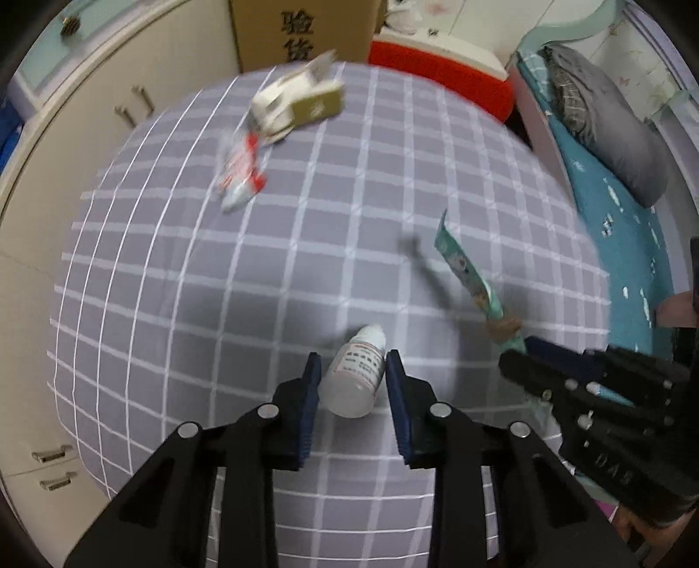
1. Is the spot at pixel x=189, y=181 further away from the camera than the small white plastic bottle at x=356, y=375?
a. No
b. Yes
b.
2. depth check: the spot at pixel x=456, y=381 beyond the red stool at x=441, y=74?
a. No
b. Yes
a.
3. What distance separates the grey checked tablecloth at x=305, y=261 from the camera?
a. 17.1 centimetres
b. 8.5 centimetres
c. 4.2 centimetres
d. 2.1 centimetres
a.
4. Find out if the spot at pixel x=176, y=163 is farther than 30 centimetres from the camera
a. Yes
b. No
b.
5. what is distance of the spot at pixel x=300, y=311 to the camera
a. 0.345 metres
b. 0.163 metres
b.
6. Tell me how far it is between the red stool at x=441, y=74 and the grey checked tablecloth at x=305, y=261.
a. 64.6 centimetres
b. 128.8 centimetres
b.
